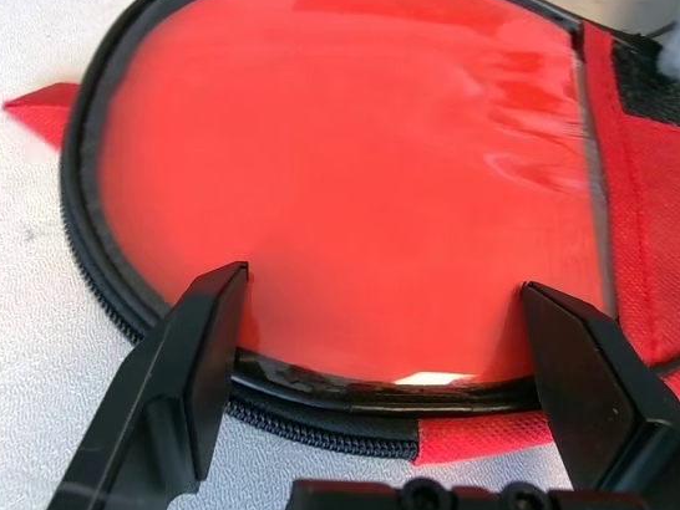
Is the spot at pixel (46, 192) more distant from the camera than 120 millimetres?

Yes

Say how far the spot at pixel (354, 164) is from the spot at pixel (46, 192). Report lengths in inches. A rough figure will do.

4 inches

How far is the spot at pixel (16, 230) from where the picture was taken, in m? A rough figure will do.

0.15 metres

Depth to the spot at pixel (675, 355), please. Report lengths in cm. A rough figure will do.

12 centimetres

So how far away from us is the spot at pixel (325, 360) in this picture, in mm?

120 millimetres

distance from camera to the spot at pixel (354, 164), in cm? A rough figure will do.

15 centimetres

